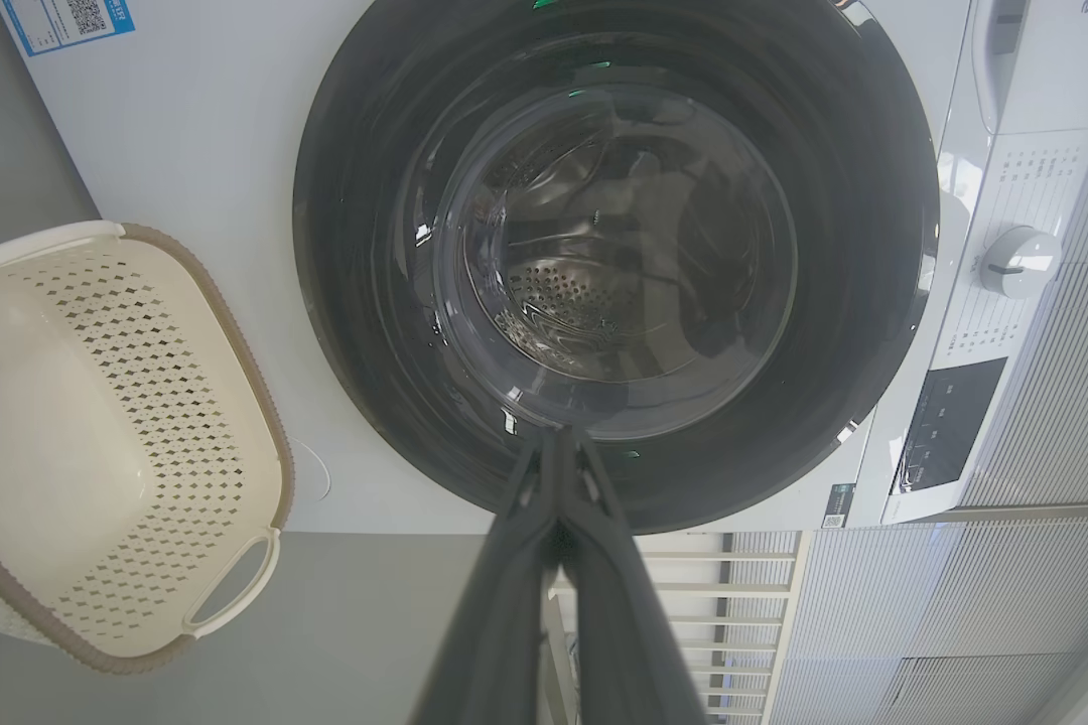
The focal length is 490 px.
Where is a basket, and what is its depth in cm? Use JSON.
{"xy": [109, 454], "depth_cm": 42.2}
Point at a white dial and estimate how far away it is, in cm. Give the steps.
Location: (1022, 258)
Opposite edges: (1008, 296), (1034, 228)
Span in the image = sqrt((1034 - 1008)**2 + (296 - 228)**2) = 73 px
True span ~ 5.2 cm
Depth = focal length * true span / span in the image = 490 * 5.2 / 73 = 34.9 cm
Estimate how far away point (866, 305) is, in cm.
34.3
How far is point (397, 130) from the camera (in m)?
0.321
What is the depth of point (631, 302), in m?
0.423
